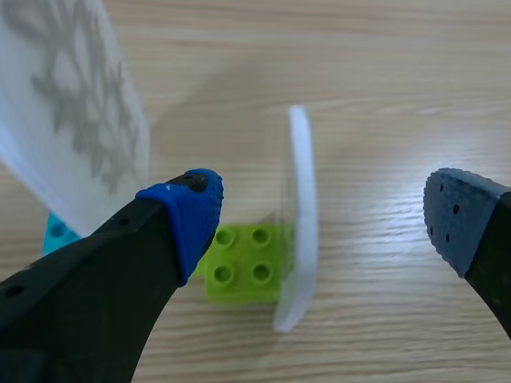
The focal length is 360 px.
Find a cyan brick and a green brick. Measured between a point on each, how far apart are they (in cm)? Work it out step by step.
Cyan brick: pixel (58, 235), depth: about 14.9 cm
Green brick: pixel (242, 260), depth: about 15.1 cm
Offset in the image plane: about 7.8 cm
Depth offset = 15.1 - 14.9 = 0.2 cm
Distance = sqrt(offset in the image plane^2 + depth offset^2) = sqrt(7.8^2 + 0.2^2) = 7.8 cm
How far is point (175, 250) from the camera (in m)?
0.099
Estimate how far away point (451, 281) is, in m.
0.182
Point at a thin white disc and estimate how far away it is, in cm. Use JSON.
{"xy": [301, 209], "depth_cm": 19.2}
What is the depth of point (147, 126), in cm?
20.4
